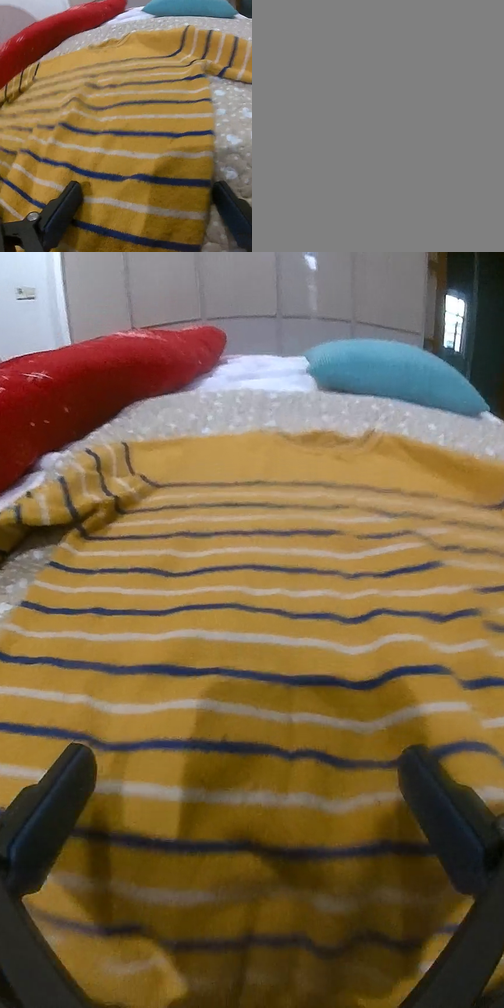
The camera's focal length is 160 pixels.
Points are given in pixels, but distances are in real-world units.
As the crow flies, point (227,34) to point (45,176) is 28.2 cm.
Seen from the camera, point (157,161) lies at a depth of 10.9 cm.
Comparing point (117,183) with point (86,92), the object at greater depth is point (86,92).
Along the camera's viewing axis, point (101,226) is 8.8 cm out.
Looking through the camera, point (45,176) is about 12.5 cm away.
